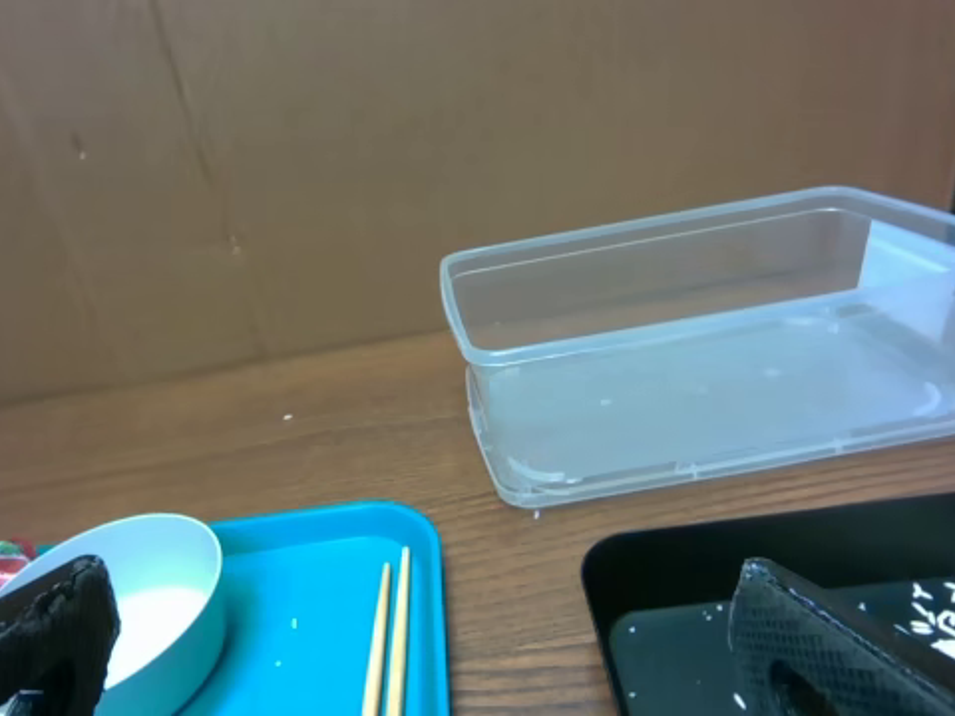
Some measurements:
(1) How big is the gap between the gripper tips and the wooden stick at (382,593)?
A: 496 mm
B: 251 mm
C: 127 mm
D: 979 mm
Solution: B
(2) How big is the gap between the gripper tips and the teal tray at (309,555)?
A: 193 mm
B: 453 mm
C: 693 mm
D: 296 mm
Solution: D
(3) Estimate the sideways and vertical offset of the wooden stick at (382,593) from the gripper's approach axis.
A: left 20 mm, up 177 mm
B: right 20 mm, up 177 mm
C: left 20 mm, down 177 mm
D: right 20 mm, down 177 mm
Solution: C
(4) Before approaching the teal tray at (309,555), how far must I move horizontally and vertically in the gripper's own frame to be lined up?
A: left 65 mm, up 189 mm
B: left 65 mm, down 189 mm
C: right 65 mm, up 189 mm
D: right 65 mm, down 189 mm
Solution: B
